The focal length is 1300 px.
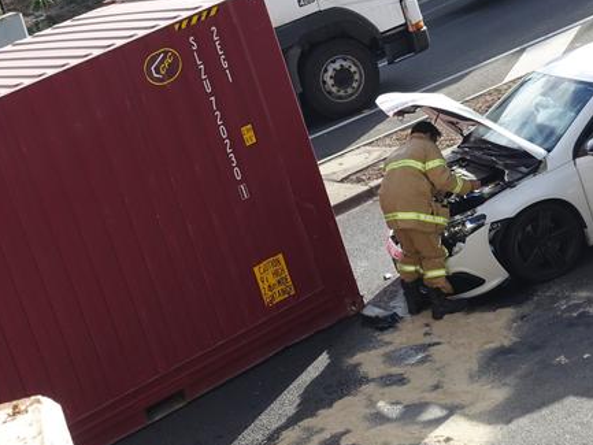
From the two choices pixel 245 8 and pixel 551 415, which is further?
pixel 245 8

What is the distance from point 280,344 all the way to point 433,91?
789cm

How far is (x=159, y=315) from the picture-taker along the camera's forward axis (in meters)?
9.52

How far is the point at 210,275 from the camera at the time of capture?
9.67 meters

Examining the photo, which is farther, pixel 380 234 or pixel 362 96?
pixel 362 96

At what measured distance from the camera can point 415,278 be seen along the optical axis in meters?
10.1

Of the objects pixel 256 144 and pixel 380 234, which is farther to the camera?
pixel 380 234

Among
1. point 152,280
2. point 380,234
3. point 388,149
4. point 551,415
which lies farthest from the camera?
point 388,149

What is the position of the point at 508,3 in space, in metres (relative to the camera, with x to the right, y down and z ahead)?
(3.56, -3.68, 21.81)

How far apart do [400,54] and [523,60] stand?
1.65 m

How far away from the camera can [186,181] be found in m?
9.54

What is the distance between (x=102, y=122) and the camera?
30.2 ft

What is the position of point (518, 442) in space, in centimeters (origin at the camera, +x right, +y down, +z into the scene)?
(130, 130, 770)

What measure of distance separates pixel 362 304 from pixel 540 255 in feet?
4.90

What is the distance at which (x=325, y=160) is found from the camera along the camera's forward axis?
50.0 feet

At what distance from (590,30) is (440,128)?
7.72 m

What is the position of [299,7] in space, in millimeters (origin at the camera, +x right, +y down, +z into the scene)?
(36, -2812, 16991)

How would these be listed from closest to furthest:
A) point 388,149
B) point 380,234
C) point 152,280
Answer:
point 152,280
point 380,234
point 388,149

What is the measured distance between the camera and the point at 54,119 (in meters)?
9.04

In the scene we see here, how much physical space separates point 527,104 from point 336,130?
6.40m

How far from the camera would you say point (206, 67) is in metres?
9.54

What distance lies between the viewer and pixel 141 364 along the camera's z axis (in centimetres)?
953

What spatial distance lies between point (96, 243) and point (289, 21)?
8.35m
